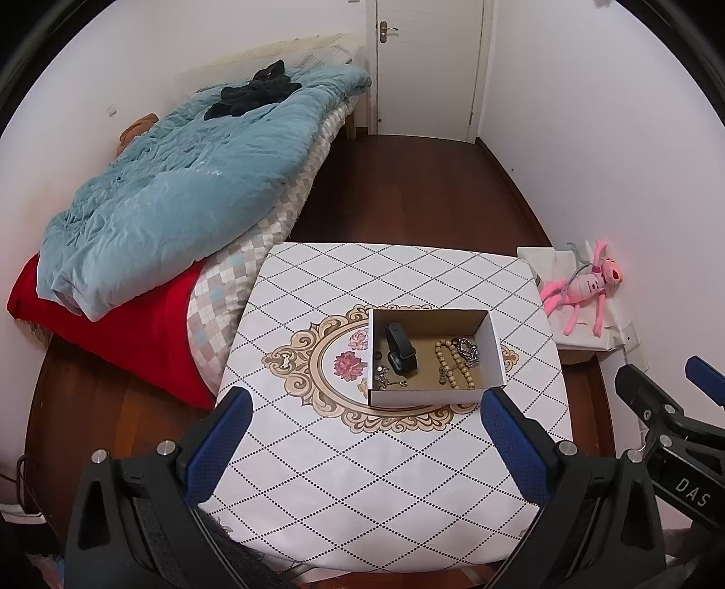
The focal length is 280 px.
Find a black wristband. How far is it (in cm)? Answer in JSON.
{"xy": [399, 351], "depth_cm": 36.5}
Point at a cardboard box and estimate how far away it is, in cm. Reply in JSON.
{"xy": [434, 357], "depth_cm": 40.5}
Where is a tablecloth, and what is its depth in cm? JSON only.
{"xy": [362, 475], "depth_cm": 31.0}
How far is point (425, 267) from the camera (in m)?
0.513
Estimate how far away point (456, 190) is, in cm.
148.5
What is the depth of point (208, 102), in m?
1.199
